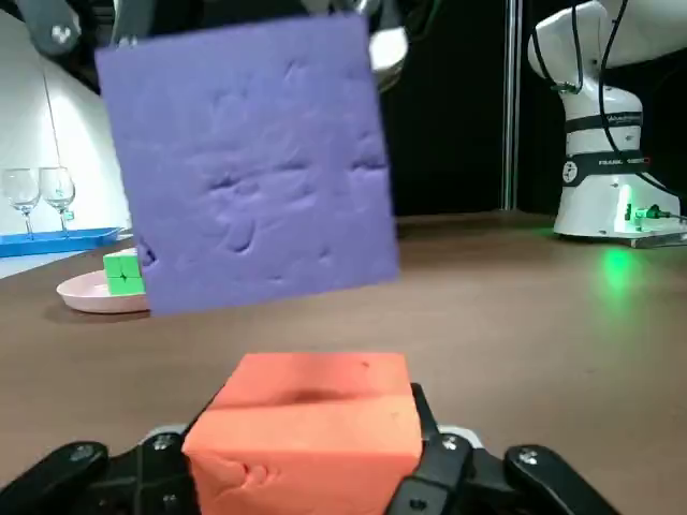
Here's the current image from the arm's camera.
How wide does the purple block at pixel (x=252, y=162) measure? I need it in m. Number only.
0.06
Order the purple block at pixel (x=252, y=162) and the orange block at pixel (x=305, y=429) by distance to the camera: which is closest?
purple block
